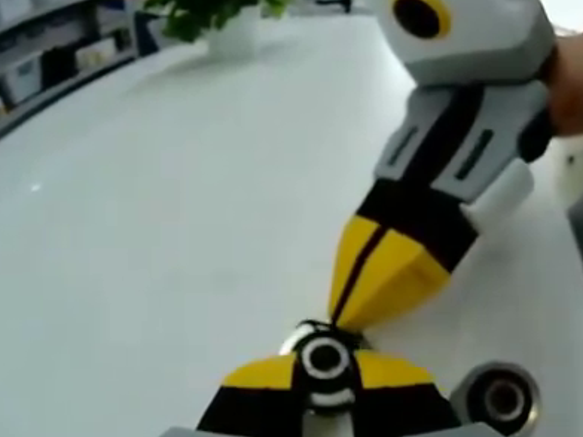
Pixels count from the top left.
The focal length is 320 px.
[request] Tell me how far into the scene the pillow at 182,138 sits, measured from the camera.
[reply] no pillow in this image
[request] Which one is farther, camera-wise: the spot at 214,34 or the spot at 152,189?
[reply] the spot at 214,34
